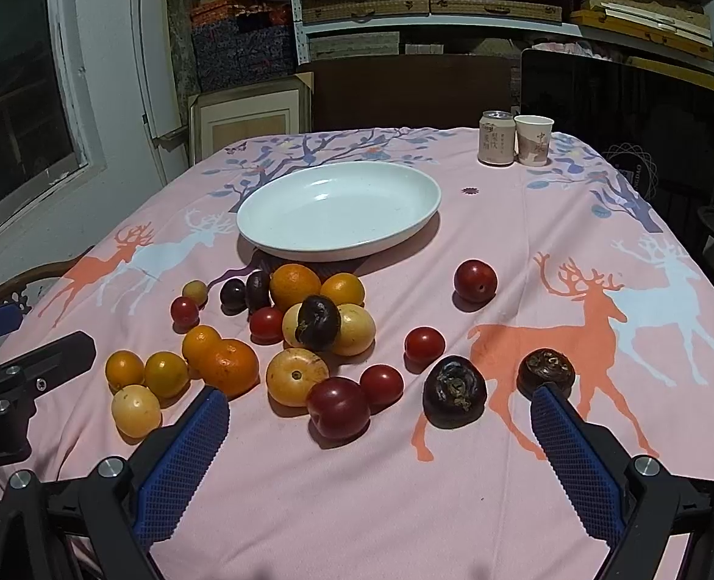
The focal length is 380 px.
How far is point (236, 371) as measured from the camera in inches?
10.21

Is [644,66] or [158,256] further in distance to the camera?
[644,66]

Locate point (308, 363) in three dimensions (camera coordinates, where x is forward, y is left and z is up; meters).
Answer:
(0.256, 0.034, -0.051)

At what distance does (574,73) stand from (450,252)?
49.08 inches

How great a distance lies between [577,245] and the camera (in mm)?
378

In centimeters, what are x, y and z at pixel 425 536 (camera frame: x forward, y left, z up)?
(17.4, -3.6, -13.7)

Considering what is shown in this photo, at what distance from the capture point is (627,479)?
58 millimetres

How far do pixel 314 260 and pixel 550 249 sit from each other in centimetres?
25.0

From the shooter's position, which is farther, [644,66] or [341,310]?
[644,66]

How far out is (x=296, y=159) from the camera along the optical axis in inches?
27.96

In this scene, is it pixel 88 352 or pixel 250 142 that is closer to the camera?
pixel 88 352

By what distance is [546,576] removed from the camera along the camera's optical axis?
138 millimetres

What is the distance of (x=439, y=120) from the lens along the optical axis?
1391mm

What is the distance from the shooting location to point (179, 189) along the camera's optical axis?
634 millimetres

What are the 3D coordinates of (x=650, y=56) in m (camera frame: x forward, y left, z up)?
(0.988, -1.229, 0.999)

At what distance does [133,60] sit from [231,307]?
1.603 metres

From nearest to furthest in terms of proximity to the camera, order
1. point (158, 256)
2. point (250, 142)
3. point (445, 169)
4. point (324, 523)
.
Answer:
point (324, 523)
point (158, 256)
point (445, 169)
point (250, 142)

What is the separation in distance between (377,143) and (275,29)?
1196mm

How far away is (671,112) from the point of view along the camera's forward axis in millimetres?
991

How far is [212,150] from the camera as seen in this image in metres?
1.612

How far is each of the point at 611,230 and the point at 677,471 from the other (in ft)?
1.081

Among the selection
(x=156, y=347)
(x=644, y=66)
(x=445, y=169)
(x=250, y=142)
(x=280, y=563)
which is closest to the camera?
(x=280, y=563)

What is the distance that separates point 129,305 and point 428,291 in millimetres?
330
